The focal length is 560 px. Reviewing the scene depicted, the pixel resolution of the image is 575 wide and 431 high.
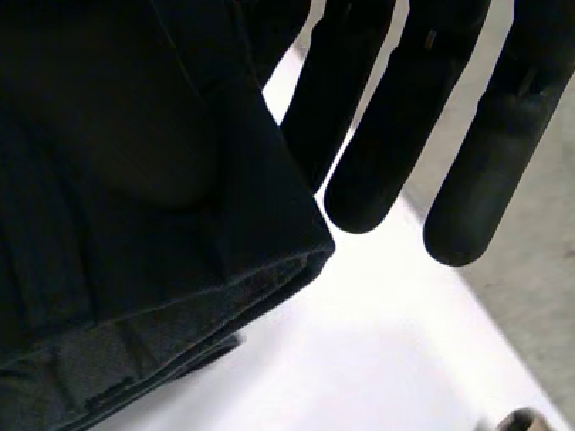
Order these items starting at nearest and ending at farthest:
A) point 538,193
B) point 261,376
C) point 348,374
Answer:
point 261,376 < point 348,374 < point 538,193

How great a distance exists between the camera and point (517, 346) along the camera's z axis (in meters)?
0.601

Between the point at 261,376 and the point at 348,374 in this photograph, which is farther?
the point at 348,374

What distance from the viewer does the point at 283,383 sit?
28.2cm

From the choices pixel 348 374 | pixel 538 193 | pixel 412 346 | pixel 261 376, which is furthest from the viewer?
pixel 538 193

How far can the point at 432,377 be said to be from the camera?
41.1 cm

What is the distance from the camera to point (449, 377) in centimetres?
43.3

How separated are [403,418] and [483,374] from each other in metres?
0.175

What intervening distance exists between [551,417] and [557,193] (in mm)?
231

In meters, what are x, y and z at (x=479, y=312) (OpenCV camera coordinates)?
(0.202, 0.103, 0.585)

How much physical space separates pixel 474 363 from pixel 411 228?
0.152 m

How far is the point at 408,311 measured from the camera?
0.449 meters

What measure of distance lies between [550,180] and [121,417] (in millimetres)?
488

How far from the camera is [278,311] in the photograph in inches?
12.43

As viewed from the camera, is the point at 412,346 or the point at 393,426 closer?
the point at 393,426

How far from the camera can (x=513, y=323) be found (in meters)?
0.599

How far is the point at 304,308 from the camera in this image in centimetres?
33.7

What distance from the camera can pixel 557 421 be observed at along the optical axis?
22.37 inches

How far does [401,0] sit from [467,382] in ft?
1.246

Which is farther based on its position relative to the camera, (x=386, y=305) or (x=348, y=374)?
(x=386, y=305)

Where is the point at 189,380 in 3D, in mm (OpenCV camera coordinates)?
(-42, 72, 239)

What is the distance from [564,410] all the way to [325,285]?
15.36 inches

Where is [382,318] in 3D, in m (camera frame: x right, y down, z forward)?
(0.070, 0.076, 0.408)
